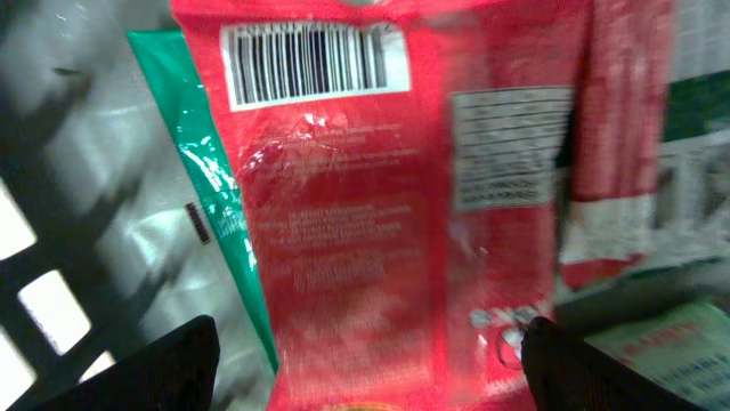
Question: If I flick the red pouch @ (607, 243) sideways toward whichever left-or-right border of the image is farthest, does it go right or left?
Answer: left

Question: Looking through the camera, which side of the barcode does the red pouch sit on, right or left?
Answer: right

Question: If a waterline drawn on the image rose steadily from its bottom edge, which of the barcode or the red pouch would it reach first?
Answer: the red pouch

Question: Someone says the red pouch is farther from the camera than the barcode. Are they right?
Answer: yes

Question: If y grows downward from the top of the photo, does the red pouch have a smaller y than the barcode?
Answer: no

